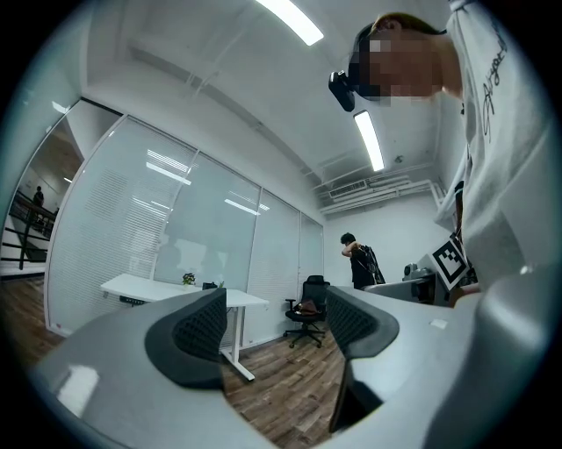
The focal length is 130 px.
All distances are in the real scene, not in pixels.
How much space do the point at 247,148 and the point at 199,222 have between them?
4.874ft

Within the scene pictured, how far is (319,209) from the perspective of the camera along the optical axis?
3.58m

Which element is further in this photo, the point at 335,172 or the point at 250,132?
the point at 335,172

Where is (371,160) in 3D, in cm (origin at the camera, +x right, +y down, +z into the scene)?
(148.4, -107.0, 183.7)

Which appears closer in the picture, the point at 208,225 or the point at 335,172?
the point at 208,225

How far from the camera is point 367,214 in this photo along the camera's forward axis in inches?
121.19

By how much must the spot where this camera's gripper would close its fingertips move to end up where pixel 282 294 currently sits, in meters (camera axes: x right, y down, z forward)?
(0.001, 1.082, 1.880)

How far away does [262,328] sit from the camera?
5.169 feet

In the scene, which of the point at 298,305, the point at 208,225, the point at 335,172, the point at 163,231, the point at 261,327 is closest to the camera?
the point at 163,231

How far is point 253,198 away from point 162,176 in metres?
1.22

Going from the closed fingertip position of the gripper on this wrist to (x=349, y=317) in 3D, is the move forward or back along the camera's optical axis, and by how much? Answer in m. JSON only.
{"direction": "back", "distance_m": 0.052}

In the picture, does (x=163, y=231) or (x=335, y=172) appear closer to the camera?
(x=163, y=231)

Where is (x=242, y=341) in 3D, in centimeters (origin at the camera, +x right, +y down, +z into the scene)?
(-48.4, 146.6, 129.0)

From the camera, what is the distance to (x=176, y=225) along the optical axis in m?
1.13

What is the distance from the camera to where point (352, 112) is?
1.68 m

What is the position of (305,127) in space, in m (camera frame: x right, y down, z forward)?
(0.427, -1.771, 2.092)

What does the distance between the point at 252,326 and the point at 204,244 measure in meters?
1.24

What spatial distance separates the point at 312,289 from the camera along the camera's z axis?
2224mm

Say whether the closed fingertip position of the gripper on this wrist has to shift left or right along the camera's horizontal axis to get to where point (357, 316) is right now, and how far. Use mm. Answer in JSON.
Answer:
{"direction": "right", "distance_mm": 29}

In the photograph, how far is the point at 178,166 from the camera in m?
1.21

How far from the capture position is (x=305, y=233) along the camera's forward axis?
281.6cm

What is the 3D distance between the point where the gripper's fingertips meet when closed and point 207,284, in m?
0.98

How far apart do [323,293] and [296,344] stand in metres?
0.93

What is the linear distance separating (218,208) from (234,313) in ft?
3.90

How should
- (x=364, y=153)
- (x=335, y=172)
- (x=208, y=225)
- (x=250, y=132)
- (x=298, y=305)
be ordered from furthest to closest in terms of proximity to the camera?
1. (x=335, y=172)
2. (x=364, y=153)
3. (x=250, y=132)
4. (x=298, y=305)
5. (x=208, y=225)

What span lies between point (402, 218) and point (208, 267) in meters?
3.88

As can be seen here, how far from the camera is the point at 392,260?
7.777ft
